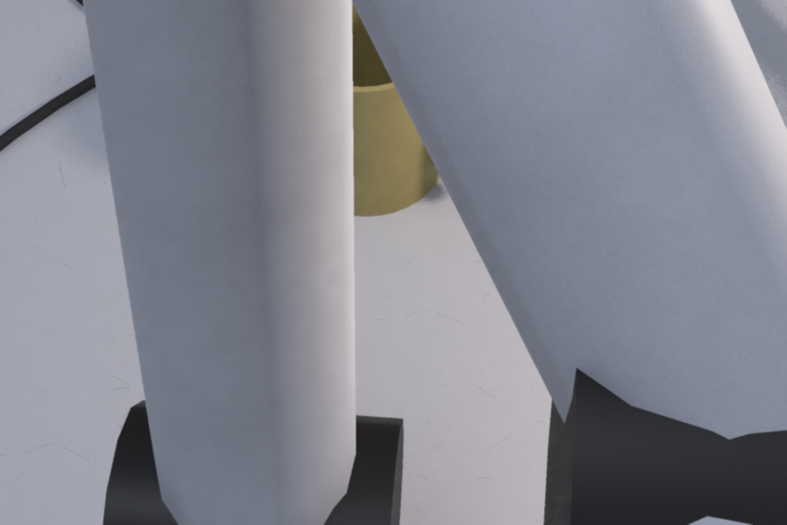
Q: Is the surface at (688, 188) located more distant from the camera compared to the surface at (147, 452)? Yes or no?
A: No.
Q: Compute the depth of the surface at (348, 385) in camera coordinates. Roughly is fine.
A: Roughly 46 cm.
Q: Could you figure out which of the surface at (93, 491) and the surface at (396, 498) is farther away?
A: The surface at (93, 491).
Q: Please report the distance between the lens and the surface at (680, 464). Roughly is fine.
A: Roughly 28 cm.
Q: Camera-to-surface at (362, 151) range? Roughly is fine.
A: Roughly 69 cm.
